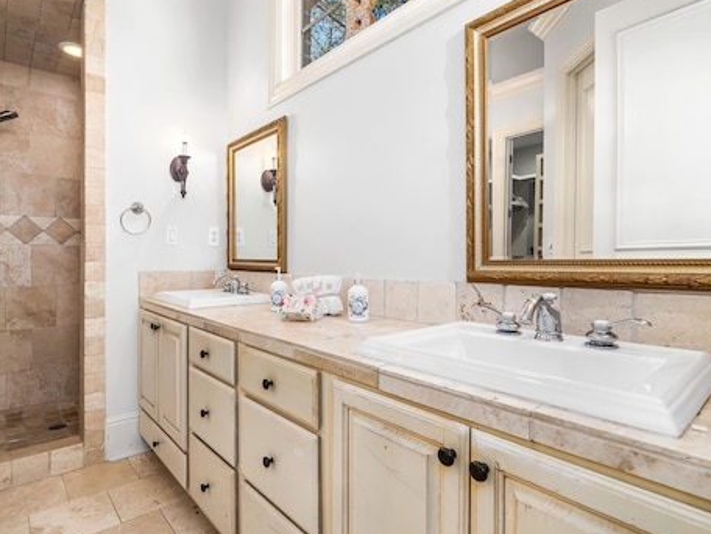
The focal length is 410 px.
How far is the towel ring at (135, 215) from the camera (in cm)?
231.8
